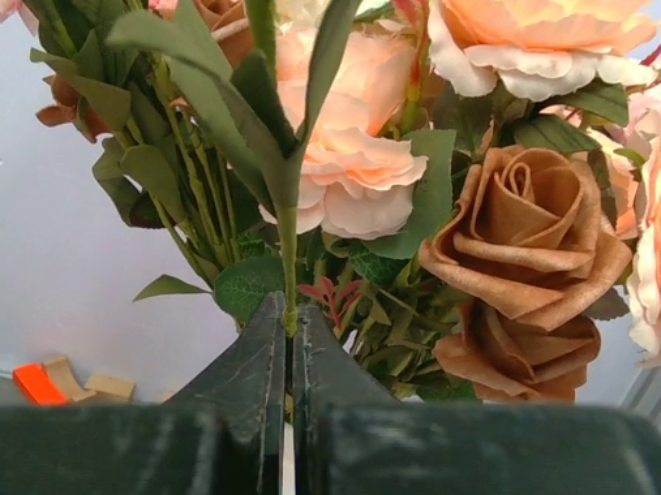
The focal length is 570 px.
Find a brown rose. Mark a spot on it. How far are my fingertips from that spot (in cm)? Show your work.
Where the fingertips would meet: pixel (290, 314), depth ~ 14.9 cm
Brown rose: pixel (527, 249), depth ~ 12.9 cm
Ahead = object depth - fingertip depth = 12.9 - 14.9 = -2.0 cm
Right of the fingertips ~ 5.5 cm
Down from the fingertips ~ -1.7 cm
Distance = sqrt(ahead**2 + right**2 + down**2) = sqrt((-2.0)**2 + 5.5**2 + (-1.7)**2) = 6.1 cm
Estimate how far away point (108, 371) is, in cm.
63.3
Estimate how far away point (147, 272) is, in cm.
58.2
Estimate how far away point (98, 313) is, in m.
0.60
